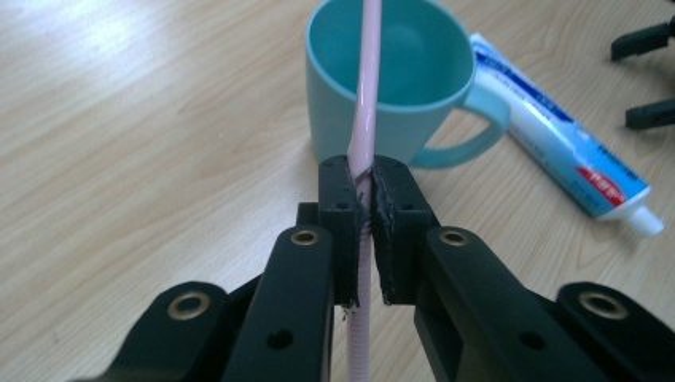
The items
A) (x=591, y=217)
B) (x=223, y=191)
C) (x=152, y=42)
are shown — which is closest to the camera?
(x=223, y=191)

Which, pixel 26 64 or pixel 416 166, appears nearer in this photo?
pixel 416 166

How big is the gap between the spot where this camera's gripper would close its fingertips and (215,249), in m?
0.14

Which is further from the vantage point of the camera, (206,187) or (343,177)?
(206,187)

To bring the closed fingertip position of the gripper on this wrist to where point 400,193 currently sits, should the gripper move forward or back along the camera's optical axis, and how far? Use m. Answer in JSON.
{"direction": "back", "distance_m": 0.020}

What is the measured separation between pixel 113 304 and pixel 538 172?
311 mm

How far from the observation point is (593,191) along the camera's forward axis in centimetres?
24.2

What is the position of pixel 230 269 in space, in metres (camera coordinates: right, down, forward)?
(-0.068, 0.049, 0.217)

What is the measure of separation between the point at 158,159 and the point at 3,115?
0.378ft

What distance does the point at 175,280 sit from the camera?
0.691 ft

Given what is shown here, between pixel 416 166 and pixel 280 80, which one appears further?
pixel 280 80

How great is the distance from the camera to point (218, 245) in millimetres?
222

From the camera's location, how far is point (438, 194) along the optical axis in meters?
0.25

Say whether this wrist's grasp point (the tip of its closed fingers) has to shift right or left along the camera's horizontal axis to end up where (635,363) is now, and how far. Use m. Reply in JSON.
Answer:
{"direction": "right", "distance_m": 0.034}

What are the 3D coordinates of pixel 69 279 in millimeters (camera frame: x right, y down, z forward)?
(-160, 53, 204)

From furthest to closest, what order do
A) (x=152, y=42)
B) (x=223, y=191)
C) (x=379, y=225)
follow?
(x=152, y=42) > (x=223, y=191) > (x=379, y=225)

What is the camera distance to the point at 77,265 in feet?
0.68

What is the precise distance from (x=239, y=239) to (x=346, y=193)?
0.15 meters

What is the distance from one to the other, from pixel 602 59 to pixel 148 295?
0.44 meters

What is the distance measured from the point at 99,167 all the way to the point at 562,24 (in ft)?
1.44

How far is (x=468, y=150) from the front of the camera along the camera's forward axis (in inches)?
8.21

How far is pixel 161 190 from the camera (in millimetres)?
233

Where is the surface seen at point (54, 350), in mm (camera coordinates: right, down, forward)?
(-156, 88, 189)

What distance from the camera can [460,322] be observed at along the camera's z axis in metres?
0.06

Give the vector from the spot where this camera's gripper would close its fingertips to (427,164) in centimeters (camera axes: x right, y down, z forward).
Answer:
(5.0, -2.0, 12.0)

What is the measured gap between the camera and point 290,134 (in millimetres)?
263

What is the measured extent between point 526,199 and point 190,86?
0.27 metres
